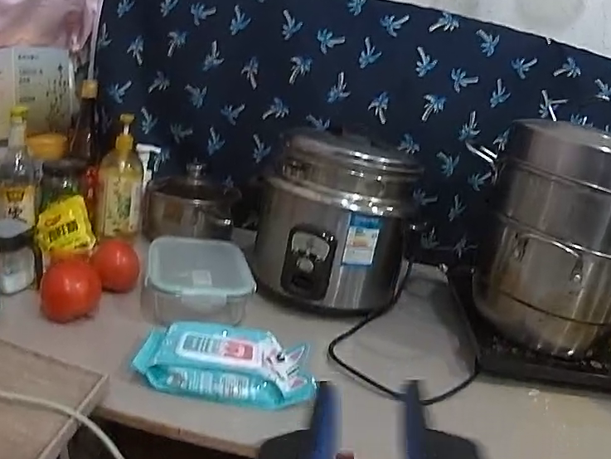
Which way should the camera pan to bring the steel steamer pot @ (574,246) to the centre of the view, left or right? right
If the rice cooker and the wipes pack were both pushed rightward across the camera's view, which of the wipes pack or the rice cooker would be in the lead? the rice cooker
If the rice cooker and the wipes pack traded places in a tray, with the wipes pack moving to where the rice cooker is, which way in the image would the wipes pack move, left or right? right
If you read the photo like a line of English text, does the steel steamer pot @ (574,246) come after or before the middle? after
